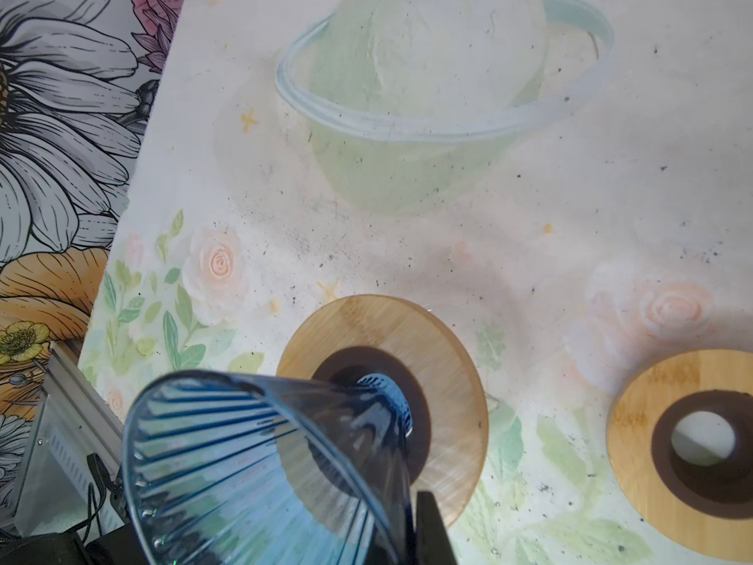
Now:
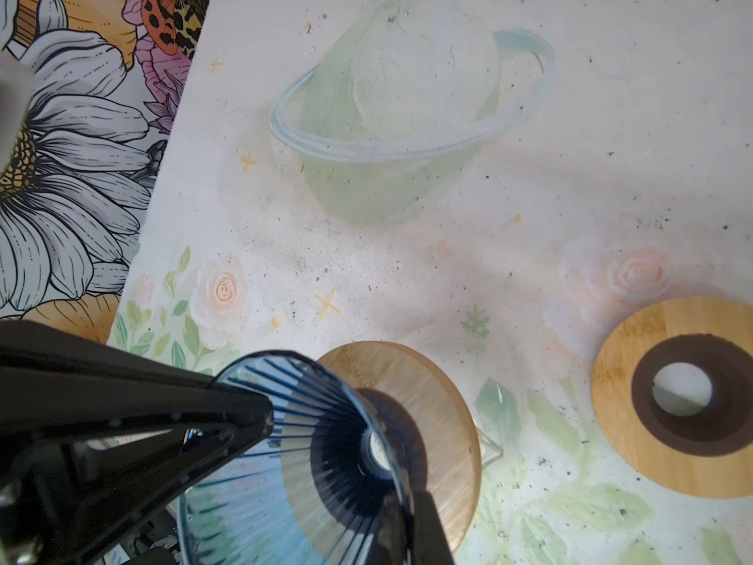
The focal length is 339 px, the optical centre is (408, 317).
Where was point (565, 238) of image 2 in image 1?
[598, 258]
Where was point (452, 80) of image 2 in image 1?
[489, 54]
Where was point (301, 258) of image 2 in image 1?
[304, 240]
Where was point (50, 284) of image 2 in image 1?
[31, 235]
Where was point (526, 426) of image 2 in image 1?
[531, 450]
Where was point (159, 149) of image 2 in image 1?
[150, 90]
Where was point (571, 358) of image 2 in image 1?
[588, 388]
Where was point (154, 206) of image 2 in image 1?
[144, 159]
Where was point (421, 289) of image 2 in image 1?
[433, 292]
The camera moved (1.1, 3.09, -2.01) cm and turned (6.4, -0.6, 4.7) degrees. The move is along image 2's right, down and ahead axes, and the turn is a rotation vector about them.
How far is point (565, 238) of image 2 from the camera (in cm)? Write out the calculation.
Same point in image 1: (598, 258)
Lens distortion: small
Without the rotation = (598, 258) rotated by (-6.4, 0.6, -4.7) degrees = (596, 281)
Parallax in y = 281 - 238 = 43 px
Pixels from centre = 281 - 317 = -36 px
Depth = (focal length * move down - pixels from centre * move ahead) / parallax = (339 * 3.09 - (-36) * (-2.01)) / 43 = (1047.51 - 72.36) / 43 = 975.15 / 43 = 22.7 cm
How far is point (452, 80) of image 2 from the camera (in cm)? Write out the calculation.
Same point in image 1: (489, 54)
Lens distortion: small, but non-square pixels can throw off triangulation
Depth by eye ~ 27.9 cm
